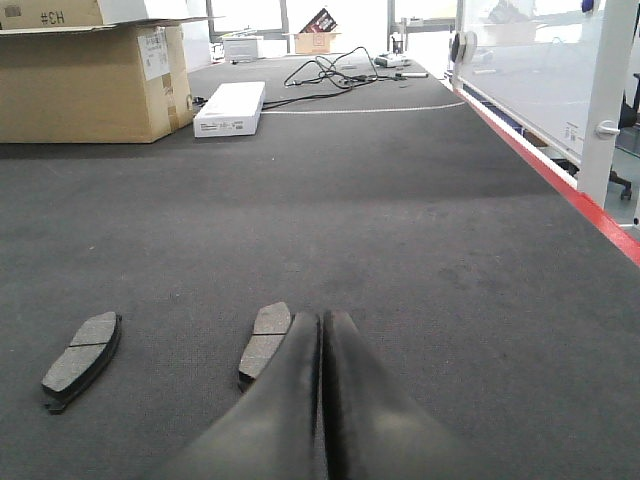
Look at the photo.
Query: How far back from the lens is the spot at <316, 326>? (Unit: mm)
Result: I'd say 106 mm.
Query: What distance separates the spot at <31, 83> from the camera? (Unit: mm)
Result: I'd estimate 1107 mm.
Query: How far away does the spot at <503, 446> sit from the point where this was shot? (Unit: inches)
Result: Estimated at 12.4 in.
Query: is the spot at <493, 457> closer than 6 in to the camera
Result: no
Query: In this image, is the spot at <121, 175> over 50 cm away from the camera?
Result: yes
